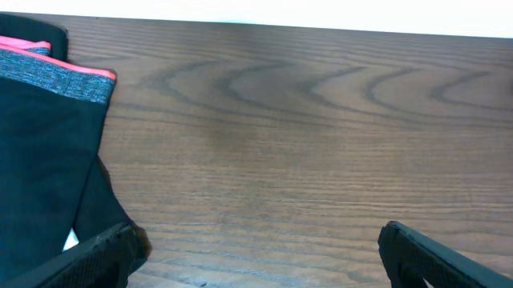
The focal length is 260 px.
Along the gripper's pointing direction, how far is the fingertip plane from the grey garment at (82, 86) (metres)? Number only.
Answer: 0.247
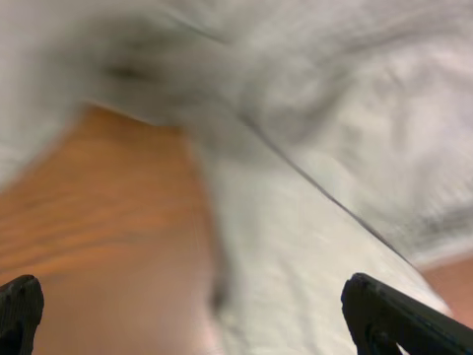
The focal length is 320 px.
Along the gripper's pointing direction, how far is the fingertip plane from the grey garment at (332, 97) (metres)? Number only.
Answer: 0.219
